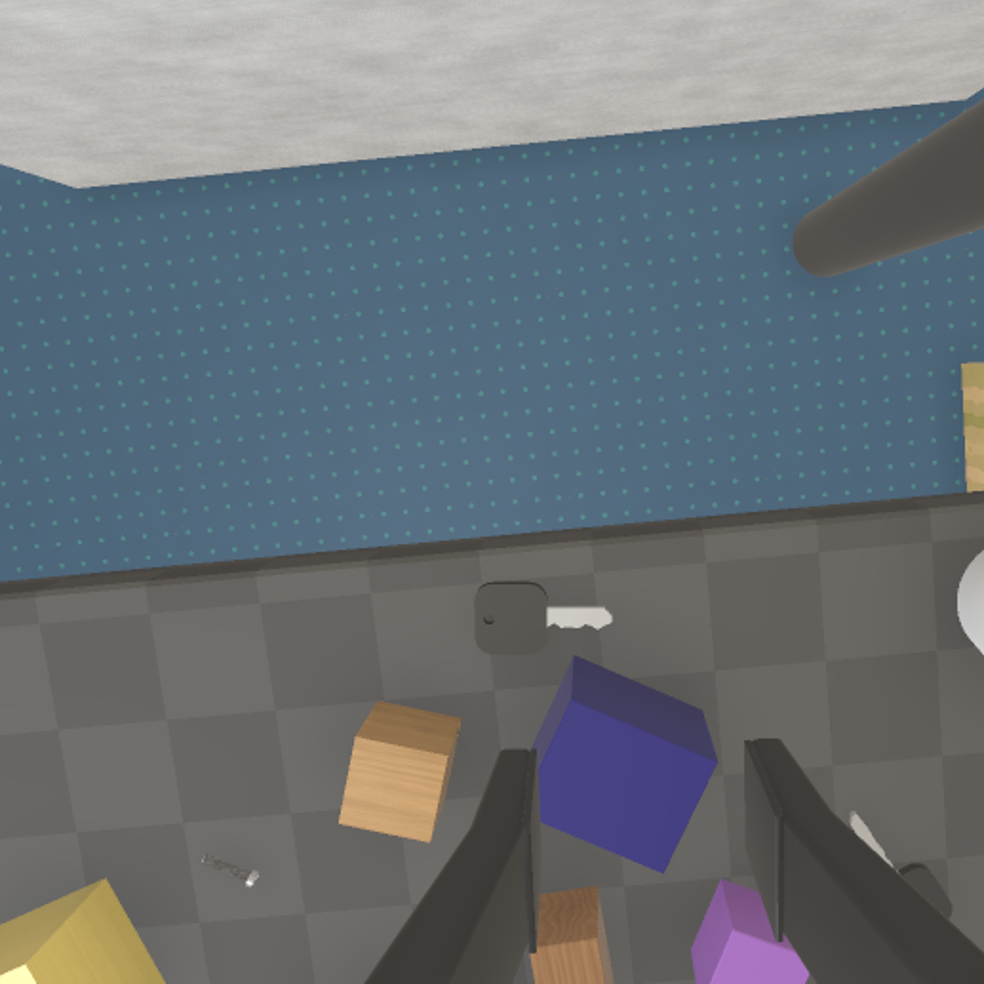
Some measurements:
Operator: How far is the block @ (400,771) laterally from where the fingertips are? Reply in plain English.
Robot: Lining my fingers up with the block @ (400,771) takes a sideways move of 7.2 cm to the left.
Operator: I'm trying to aim at the cube @ (743,943) — tell me the sideways and up/down shift. Reply in plain English.
Robot: For the TCP to aim directly at the cube @ (743,943), the required in-plane correction is 5.2 cm to the right and 15.6 cm down.
Operator: From the fingertips, how far forward (along the gripper axis) is the bolt @ (231,870)? Reply in plain English.
Robot: The remaining forward travel before the fingers are even with the bolt @ (231,870) is 21.4 cm.
Operator: vertical gripper-frame offset to the block @ (571,939)? Reply in plain English.
Robot: Measured in the wrist cam image, the block @ (571,939)'s vertical distance from the end effector's aim line is 15.6 cm down.
